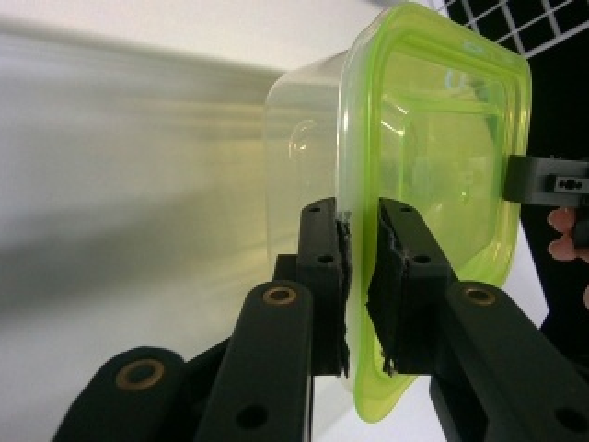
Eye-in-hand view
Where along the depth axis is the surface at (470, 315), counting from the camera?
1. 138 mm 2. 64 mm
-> 2
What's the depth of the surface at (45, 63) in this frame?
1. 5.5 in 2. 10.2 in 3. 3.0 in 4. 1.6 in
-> 1
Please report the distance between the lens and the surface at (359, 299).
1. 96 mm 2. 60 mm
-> 1
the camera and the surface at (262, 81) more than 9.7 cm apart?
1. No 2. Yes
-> 2
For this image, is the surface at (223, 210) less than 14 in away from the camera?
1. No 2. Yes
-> 2
